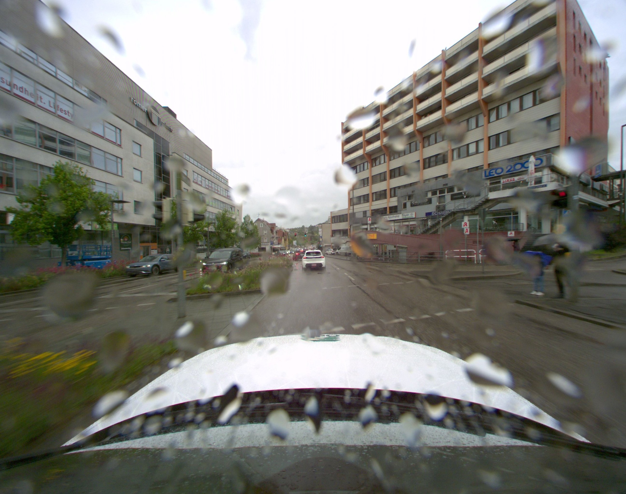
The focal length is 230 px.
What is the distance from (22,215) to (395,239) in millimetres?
31551

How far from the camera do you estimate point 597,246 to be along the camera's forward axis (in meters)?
21.3

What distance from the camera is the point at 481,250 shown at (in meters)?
17.4

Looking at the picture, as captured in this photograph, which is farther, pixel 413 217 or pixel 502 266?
pixel 413 217

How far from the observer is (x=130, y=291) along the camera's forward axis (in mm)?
10408

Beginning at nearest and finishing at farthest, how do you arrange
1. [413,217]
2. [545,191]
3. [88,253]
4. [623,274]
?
1. [623,274]
2. [545,191]
3. [88,253]
4. [413,217]

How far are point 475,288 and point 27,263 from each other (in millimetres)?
33725

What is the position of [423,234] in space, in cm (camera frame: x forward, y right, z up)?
(2667, 1202, 125)

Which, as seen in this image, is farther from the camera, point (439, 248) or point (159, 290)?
point (439, 248)

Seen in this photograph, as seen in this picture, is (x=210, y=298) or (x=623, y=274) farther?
(x=623, y=274)

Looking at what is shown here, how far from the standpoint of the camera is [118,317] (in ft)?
19.3

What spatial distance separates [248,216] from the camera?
6992cm

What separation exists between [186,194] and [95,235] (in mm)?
31422

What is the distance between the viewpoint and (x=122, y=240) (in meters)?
30.8

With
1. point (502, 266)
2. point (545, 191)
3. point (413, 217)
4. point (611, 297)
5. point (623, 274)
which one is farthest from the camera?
point (413, 217)

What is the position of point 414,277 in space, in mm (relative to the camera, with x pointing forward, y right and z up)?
(11937, 4968, -1629)

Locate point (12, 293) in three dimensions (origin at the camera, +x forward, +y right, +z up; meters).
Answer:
(11.20, -14.59, -2.27)

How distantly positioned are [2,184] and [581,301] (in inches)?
1488

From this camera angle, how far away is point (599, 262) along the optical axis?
1520 centimetres

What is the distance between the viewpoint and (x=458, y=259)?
20829 mm

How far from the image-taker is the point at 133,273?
663 inches

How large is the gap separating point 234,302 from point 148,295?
3.50 m

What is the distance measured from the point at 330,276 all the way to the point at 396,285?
4.15 meters
